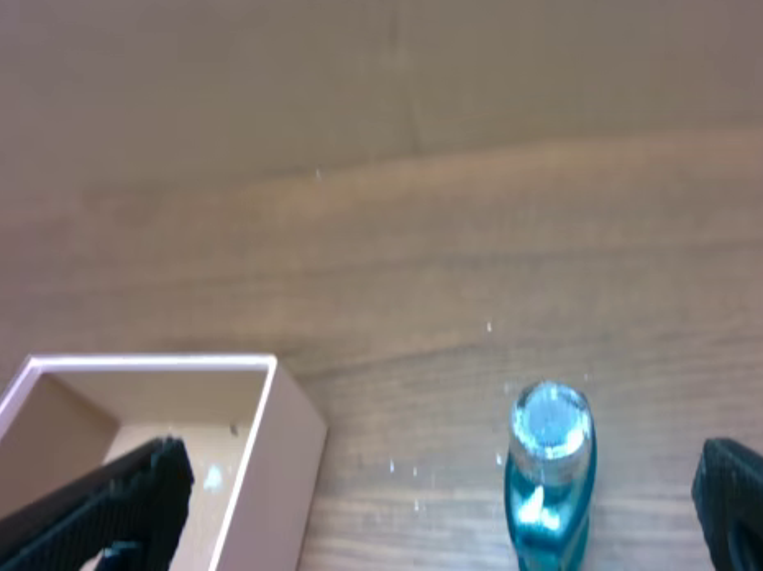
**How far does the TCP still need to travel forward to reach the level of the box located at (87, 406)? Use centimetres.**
25 centimetres.

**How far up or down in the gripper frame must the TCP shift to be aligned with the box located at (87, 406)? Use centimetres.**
Down 19 centimetres.

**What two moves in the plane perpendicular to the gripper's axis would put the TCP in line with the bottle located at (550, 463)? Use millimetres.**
Right 42 millimetres, down 74 millimetres.

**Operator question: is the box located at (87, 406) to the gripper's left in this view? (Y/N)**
Y.

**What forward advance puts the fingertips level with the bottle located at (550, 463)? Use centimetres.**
8 centimetres.

